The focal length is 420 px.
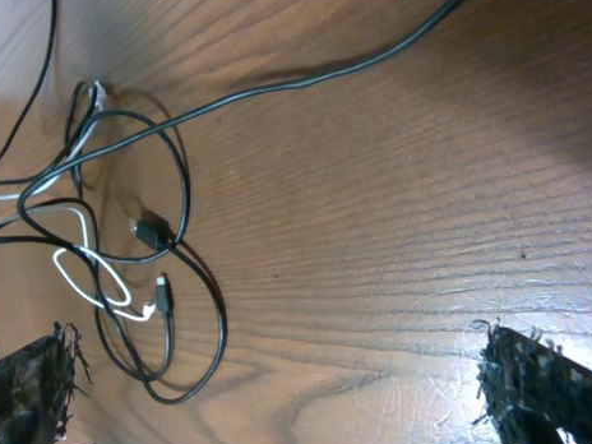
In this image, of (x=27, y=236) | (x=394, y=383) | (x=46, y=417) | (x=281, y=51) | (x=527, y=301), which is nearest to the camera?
(x=46, y=417)

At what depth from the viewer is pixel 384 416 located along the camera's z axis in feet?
0.698

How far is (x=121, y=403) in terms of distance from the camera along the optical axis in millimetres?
394

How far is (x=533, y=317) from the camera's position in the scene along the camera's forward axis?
167mm

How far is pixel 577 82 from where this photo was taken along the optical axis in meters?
0.151

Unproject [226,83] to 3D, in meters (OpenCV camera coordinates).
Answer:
(-0.044, -0.087, 0.258)

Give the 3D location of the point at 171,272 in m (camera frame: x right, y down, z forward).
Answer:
(-0.097, 0.039, 0.317)

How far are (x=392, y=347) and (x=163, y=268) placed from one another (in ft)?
0.634

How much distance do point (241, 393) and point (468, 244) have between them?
18.3 centimetres

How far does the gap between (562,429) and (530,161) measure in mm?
114

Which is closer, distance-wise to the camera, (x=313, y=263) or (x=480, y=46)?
(x=480, y=46)

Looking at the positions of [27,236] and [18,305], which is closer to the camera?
[27,236]

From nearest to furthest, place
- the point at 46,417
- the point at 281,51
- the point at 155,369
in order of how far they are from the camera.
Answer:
the point at 46,417 < the point at 281,51 < the point at 155,369

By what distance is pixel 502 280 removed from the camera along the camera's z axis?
6.80 inches

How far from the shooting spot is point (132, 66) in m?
0.322

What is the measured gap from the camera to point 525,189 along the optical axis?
164 mm

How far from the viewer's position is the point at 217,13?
25.6 cm

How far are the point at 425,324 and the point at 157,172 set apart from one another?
0.729 feet

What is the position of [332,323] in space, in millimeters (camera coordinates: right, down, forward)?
(19, 55, 227)

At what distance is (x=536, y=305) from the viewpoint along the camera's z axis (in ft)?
0.545

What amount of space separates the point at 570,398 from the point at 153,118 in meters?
0.305
